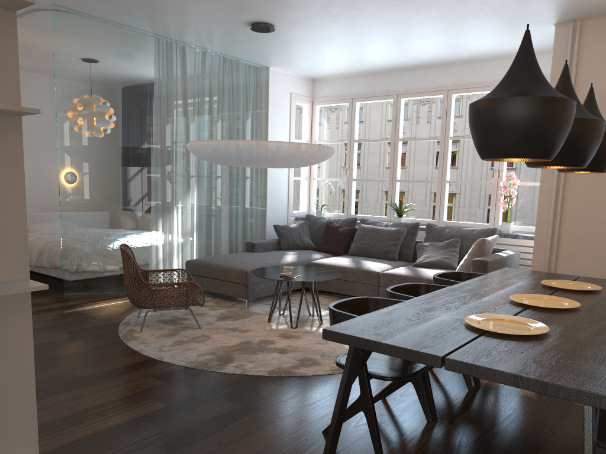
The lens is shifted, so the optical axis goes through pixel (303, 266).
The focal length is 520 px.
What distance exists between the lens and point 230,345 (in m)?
4.14

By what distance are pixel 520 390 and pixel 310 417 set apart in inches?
57.5

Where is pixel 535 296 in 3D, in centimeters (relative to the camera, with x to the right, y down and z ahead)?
(134, 17, 300)

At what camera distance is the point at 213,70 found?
6.11 meters

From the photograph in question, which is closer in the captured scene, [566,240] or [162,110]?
[566,240]

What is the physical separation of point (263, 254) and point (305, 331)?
1877mm

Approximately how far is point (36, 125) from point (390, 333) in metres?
7.47

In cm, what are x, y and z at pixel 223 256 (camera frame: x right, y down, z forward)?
(-91, -12, 603)

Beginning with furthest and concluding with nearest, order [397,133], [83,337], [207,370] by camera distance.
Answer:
[397,133], [83,337], [207,370]

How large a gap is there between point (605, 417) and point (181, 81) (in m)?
5.21

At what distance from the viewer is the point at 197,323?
4566 mm

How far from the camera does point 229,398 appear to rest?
10.3 feet

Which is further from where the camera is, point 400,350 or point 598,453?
point 598,453

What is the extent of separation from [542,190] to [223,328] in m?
3.24

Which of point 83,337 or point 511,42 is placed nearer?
point 83,337

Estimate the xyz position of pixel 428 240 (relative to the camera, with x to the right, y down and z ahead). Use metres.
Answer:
(1.44, -0.29, 6.00)

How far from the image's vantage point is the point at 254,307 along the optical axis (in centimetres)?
541

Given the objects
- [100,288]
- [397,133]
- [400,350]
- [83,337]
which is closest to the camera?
[400,350]

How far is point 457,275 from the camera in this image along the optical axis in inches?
155

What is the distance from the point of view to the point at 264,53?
6133mm

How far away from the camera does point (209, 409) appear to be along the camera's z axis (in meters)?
2.98

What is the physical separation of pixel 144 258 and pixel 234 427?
3.34m

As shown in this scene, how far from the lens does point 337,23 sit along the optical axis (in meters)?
4.93
